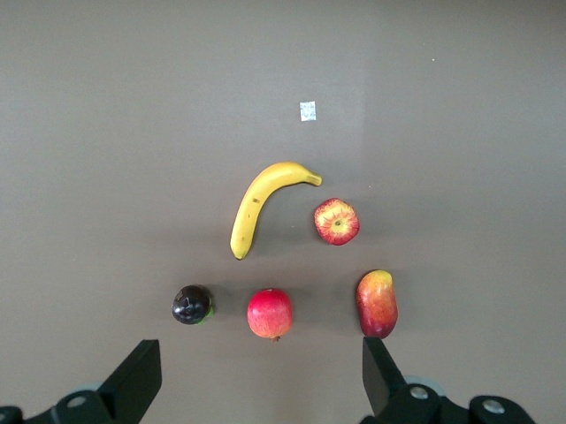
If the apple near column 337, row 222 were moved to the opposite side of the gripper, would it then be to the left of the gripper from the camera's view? yes
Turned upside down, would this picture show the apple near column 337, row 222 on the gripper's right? no
